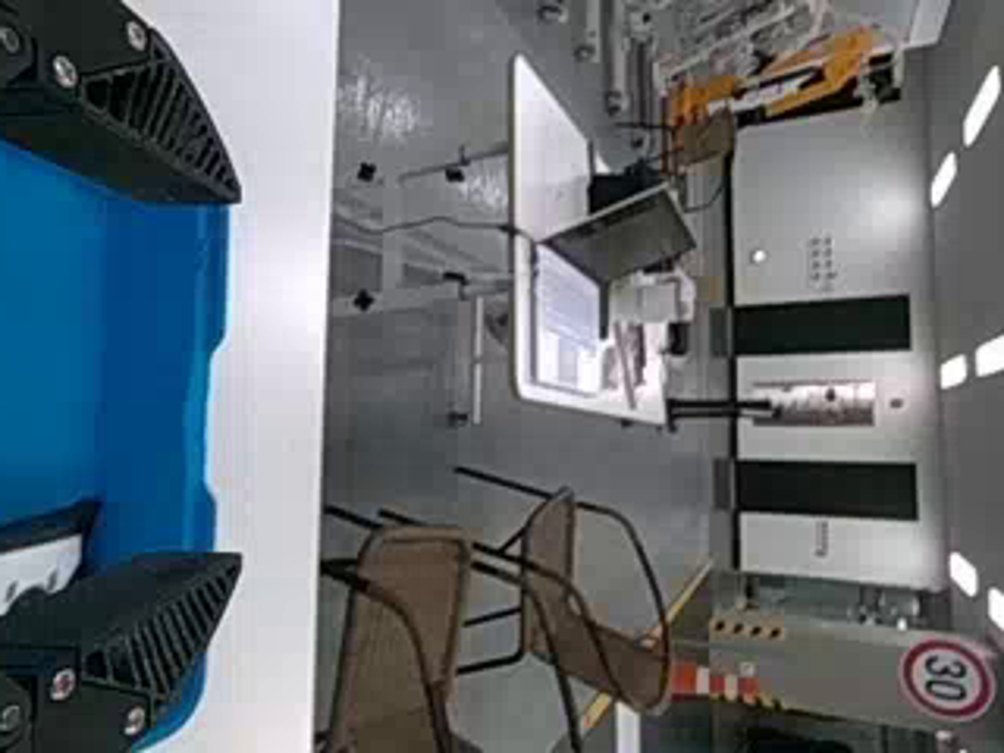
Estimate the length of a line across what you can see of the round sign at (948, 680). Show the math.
Actual size: about 43.3 cm
Edge pixels: (921, 708), (974, 655)
Apparent size = sqrt((974 - 921)^2 + (708 - 655)^2) = 75 px
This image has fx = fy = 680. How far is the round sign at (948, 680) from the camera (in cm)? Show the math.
Depth = focal length * actual size / apparent size = 680 * 43.3 / 75 = 392.6 cm
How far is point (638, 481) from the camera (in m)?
4.78
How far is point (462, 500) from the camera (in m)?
2.42
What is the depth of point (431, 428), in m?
2.24
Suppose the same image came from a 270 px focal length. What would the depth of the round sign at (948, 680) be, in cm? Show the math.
Depth = focal length * actual size / apparent size = 270 * 43.3 / 75 = 155.9 cm
